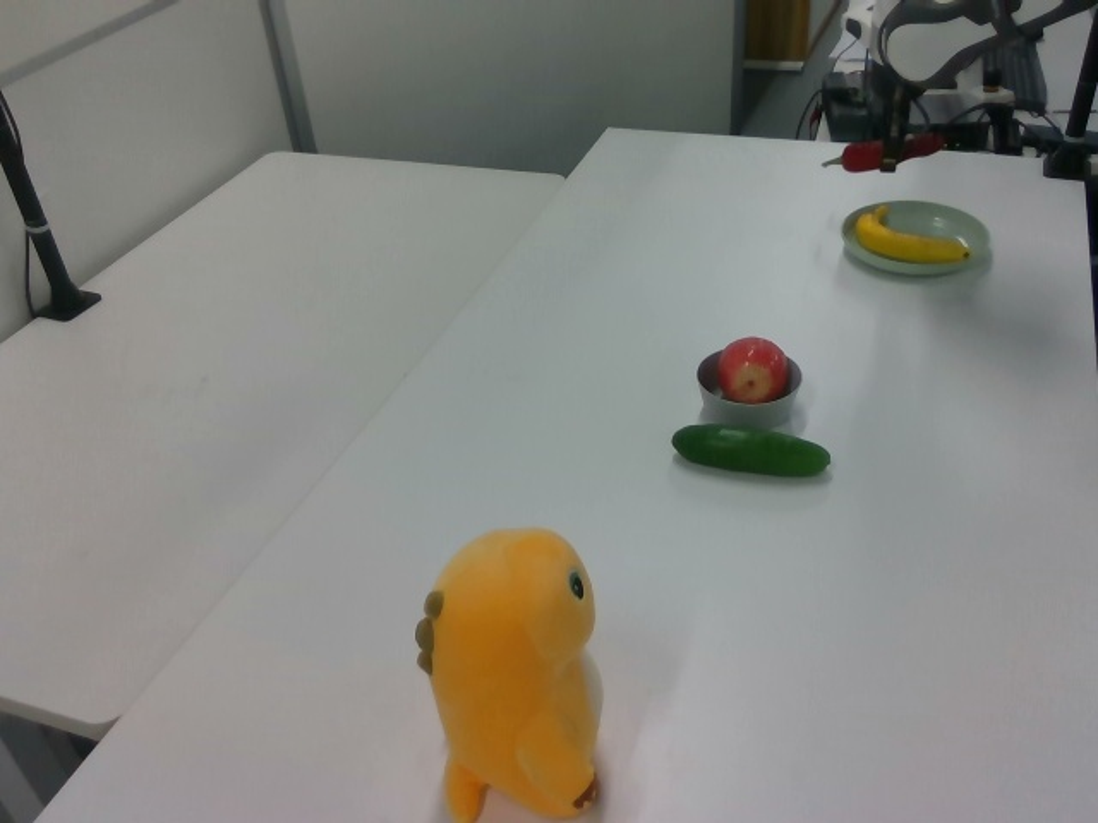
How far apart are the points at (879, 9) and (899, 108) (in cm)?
14.0
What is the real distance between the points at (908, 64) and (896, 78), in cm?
16.8
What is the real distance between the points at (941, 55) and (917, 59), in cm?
2.7
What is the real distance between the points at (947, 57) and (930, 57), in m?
0.018
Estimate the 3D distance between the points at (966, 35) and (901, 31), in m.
0.075
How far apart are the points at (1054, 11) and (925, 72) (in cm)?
15.4
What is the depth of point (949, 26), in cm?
111.4
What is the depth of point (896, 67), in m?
1.187
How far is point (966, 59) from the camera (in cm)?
113.2
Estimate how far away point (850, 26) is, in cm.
135.0
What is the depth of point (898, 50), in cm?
116.7
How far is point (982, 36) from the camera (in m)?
1.097
